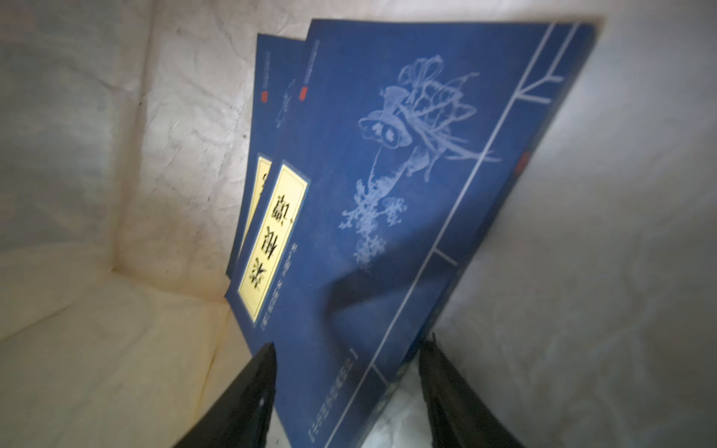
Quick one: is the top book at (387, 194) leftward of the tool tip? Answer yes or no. no
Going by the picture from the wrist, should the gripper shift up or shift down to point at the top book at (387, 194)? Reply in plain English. Per the wrist feed, pointing the jaws at the top book at (387, 194) needs a move up.
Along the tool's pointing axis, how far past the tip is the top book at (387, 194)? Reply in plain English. The remaining forward travel before the fingers are even with the top book at (387, 194) is 2.7 centimeters.
